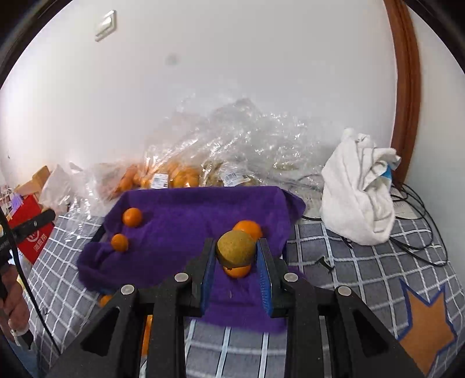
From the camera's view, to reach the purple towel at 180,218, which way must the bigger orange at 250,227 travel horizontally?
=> Left.
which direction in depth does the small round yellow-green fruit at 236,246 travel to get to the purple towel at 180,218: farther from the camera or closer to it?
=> Farther.
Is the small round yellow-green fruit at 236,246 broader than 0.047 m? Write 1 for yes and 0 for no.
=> 0
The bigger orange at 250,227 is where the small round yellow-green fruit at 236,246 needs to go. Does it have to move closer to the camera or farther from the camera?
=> Farther.
